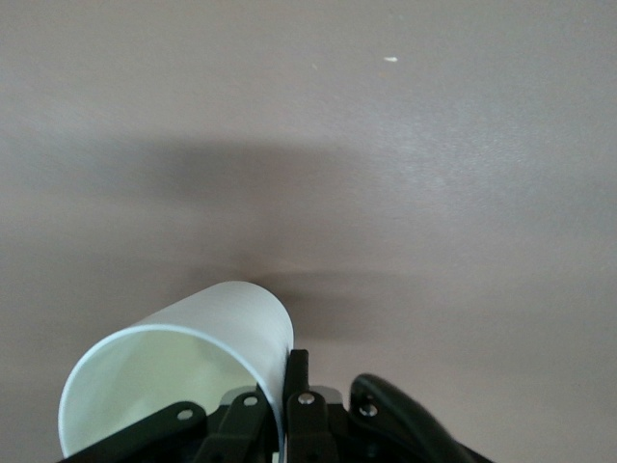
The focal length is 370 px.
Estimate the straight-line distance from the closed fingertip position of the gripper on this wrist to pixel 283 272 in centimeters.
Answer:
6.2

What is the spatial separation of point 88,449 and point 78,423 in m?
0.050

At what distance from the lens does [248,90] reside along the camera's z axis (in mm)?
196

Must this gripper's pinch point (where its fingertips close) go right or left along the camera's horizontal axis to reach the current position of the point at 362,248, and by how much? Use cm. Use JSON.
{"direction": "right", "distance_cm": 4.0}

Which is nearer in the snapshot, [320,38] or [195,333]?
[195,333]

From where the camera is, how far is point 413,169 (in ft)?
0.657

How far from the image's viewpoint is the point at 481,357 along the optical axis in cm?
21.8

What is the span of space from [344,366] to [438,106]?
15.5cm

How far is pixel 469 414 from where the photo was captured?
0.225 m

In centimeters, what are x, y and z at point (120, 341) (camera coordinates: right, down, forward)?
(-7.6, 4.3, 14.8)

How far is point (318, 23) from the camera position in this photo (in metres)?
0.189

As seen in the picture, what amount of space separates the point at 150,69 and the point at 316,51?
0.289 ft

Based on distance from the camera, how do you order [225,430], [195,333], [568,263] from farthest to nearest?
[568,263], [195,333], [225,430]

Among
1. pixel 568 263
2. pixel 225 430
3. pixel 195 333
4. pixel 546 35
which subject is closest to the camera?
pixel 225 430

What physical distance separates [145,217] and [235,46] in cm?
10.5

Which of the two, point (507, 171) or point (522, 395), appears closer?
point (507, 171)

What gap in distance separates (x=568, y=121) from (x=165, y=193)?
21.9 centimetres

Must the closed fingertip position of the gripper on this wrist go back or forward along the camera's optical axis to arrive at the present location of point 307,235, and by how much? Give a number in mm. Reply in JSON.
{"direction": "forward", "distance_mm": 45}

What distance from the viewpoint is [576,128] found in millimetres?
193

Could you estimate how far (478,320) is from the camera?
214 millimetres

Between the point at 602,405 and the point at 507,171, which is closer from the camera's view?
the point at 507,171

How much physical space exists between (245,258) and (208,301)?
0.052 metres

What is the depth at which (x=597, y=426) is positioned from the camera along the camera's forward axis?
22.3cm

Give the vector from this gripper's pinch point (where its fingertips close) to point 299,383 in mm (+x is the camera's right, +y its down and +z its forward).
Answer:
(7, -7, -33)

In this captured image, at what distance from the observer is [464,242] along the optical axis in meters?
0.206

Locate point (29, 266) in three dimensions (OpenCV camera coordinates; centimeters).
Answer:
(-16.7, 2.0, 21.9)

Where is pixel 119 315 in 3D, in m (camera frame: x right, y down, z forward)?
(-0.115, 0.050, 0.222)
